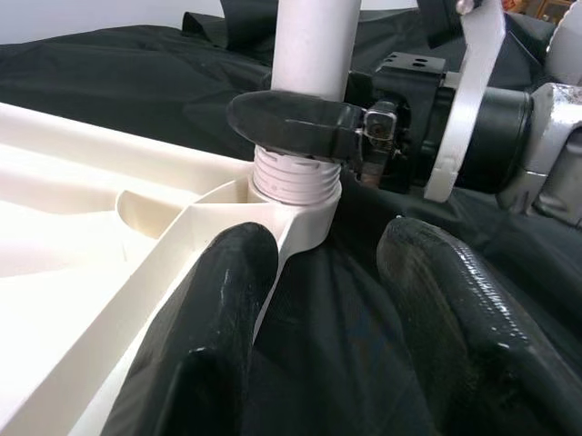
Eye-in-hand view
In this picture, how far from the camera is the spot at 311,138? I need it in m. Use a full sentence.
=> From the viewpoint of this photo, the spot at 311,138 is 0.157 meters away.
What's the range from the camera to the spot at 462,83? I need it in m. Use a full sentence.
=> The distance from the camera to the spot at 462,83 is 0.139 meters.
The spot at 491,248 vs the spot at 123,390, which is nearer the lens? Use a full sentence.
=> Between the spot at 491,248 and the spot at 123,390, the lens is nearest to the spot at 123,390.
Distance of the spot at 567,203 from the lens? I need it in m. Use a full sentence.
=> The camera is separated from the spot at 567,203 by 0.144 meters.
